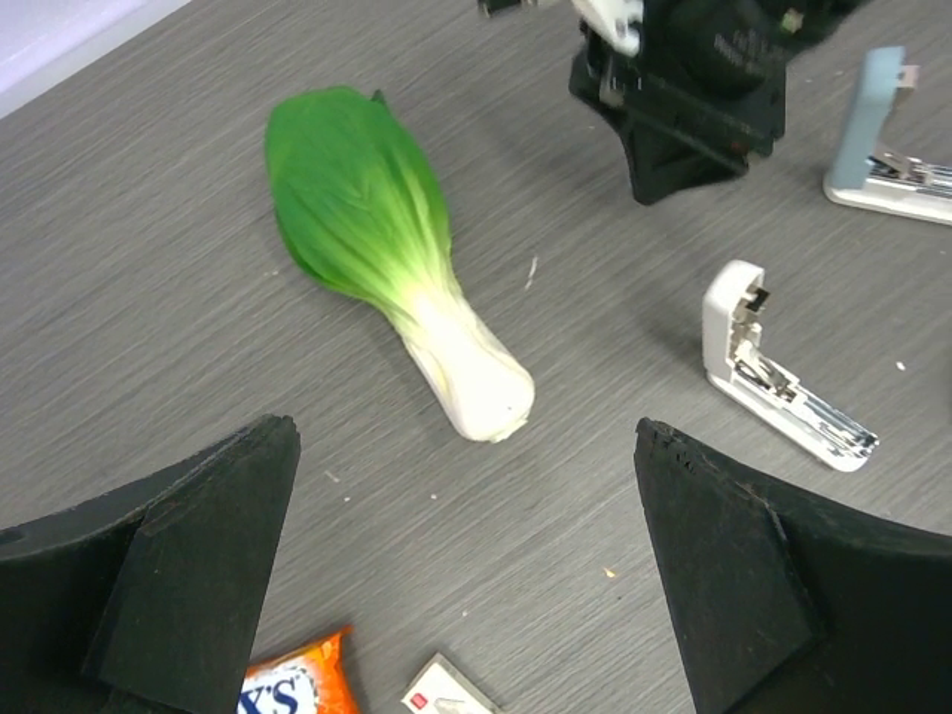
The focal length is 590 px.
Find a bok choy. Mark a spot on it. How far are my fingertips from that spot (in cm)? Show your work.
Where the fingertips would meet: at (464, 431), depth ≈ 14.9 cm
Bok choy: at (362, 211), depth ≈ 33.6 cm
Ahead = object depth - fingertip depth = 33.6 - 14.9 = 18.7 cm
Right of the fingertips ≈ -6.3 cm
Down from the fingertips ≈ -10.3 cm
Straight-line distance = √(ahead² + right² + down²) = √(18.7² + (-6.3)² + (-10.3)²) = 22.3 cm
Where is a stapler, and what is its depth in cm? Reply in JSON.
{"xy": [870, 177], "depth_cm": 35.8}
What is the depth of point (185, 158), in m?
0.421
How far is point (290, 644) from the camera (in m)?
0.359
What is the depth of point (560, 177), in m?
0.400
